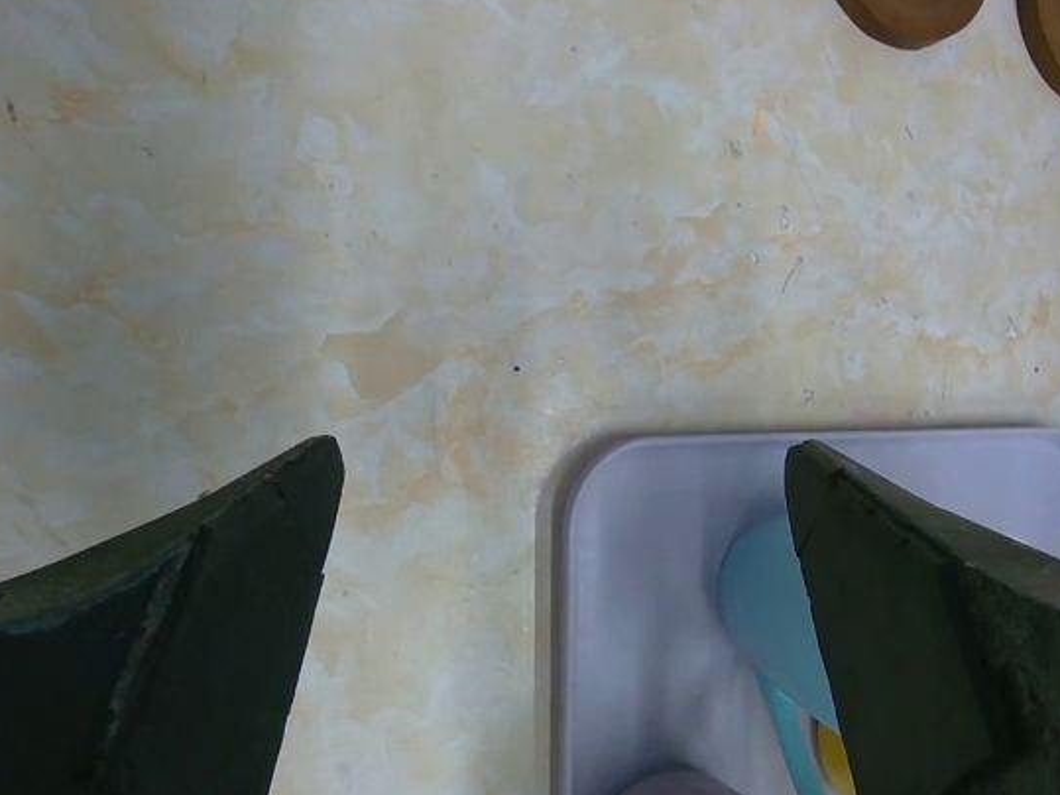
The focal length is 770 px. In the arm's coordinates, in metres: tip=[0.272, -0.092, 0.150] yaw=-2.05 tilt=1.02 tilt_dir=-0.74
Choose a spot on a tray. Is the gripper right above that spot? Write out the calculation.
Tray: pixel (655, 689)
Spot straight below the gripper: (422, 448)
Offset right in the image ≈ 0.097 m
Offset up in the image ≈ -0.098 m
Image right, in the arm's axes = (cos(yaw), sin(yaw)) = (cos(-2.05), sin(-2.05)) = (-0.461, -0.887)
Image up, in the arm's axes = (-sin(yaw), cos(yaw)) = (0.887, -0.461)
Move = offset right × image right + offset up × image up = 0.097 × (-0.461, -0.887) + (-0.098) × (0.887, -0.461) = (-0.132, -0.041) m
Goal = tip + move = (0.272, -0.092) + (-0.132, -0.041) = (0.140, -0.133) m
Length of the move = √((-0.132)² + (-0.041)²) = 0.138 m
Lined up (within 0.02 m)? 0.138 ≥ 0.02, so no
